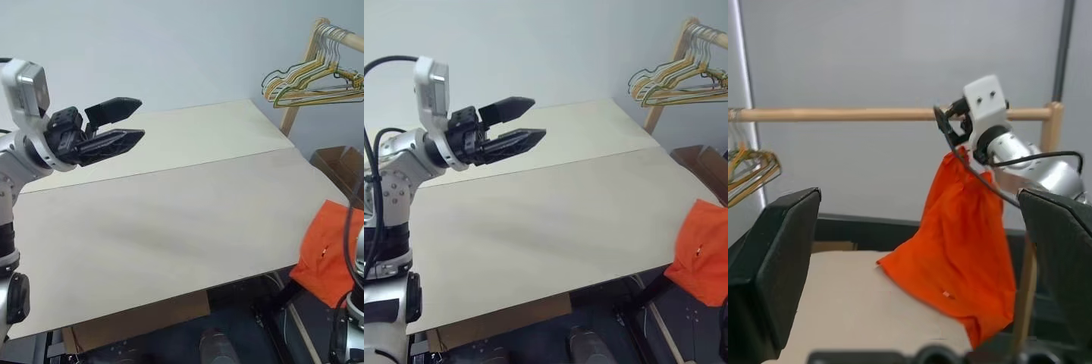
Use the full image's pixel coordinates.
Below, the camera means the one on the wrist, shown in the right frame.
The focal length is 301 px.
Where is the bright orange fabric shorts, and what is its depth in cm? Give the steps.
Pixel: (958, 247)
Endpoints: (926, 302), (1003, 208)
Apparent span = sqrt((1003 - 926)**2 + (302 - 208)**2) = 122 px
Physical span ~ 22.1 cm
Distance = focal length * physical span / apparent span = 301 * 22.1 / 122 = 54.5 cm
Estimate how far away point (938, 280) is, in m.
0.58
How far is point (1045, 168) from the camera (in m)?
0.36
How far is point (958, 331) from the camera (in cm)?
47.7
